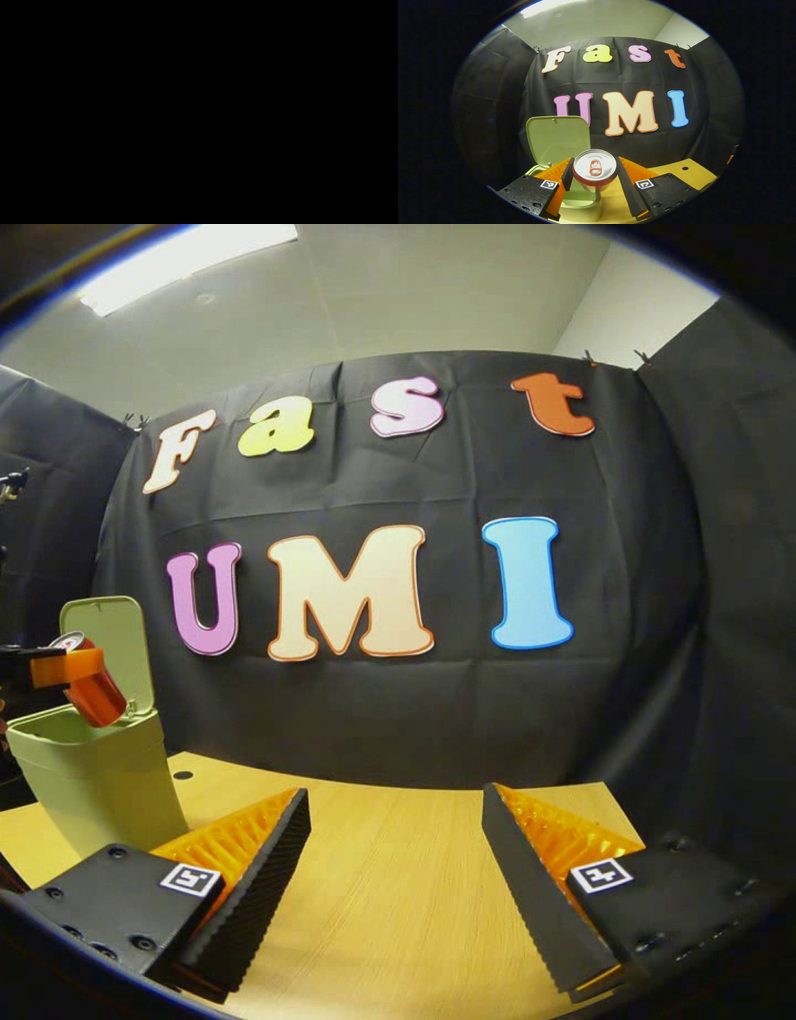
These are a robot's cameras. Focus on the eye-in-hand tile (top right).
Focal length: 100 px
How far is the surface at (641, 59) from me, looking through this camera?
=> ~58.5 cm.
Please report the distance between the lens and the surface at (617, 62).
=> ~61.7 cm.
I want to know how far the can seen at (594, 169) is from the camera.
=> ~10.8 cm.
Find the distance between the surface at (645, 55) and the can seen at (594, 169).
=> ~84.7 cm.
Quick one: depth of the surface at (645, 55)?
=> ~57.7 cm.
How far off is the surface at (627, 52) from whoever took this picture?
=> ~60.8 cm.
